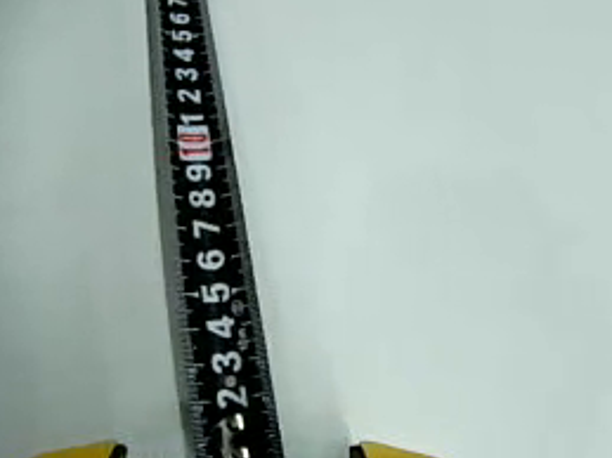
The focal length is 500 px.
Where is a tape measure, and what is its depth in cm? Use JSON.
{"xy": [213, 293], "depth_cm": 13.9}
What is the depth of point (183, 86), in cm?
17.2
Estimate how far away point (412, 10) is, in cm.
19.6
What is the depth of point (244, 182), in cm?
16.6
